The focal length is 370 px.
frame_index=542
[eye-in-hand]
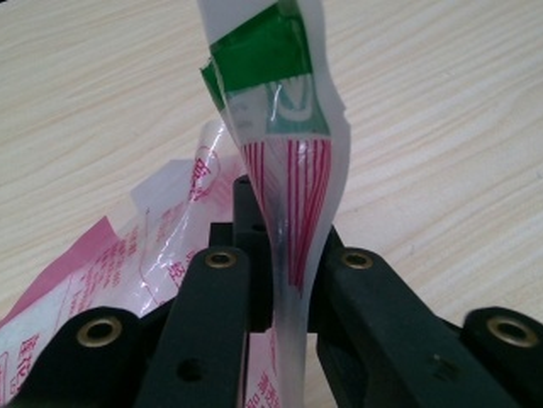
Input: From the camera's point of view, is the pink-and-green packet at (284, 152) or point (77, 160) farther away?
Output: point (77, 160)
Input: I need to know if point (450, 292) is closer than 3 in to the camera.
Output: no
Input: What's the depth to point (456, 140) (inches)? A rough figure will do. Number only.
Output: 8
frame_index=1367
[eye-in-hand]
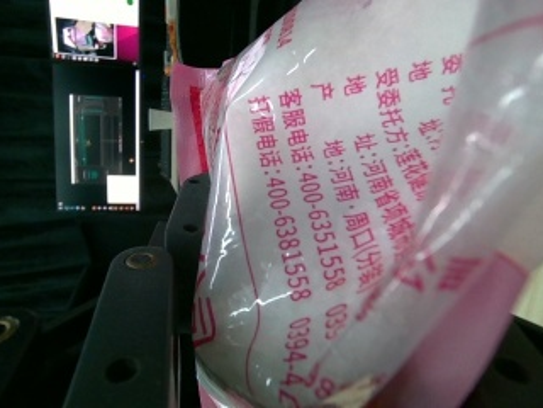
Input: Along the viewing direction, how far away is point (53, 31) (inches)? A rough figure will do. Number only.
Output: 63
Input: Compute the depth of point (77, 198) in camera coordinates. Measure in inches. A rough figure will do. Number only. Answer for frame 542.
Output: 8
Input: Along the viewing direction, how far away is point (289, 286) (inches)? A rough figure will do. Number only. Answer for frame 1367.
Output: 3
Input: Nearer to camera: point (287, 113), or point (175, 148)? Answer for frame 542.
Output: point (287, 113)
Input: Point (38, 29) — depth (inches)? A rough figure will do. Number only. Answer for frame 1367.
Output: 68
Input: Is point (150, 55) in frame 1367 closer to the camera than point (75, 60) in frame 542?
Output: no
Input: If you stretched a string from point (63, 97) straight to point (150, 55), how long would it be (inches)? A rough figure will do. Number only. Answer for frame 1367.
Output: 18
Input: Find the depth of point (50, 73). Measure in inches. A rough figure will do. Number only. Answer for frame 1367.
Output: 66
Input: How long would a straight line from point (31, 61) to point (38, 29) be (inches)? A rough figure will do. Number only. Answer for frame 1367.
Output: 6
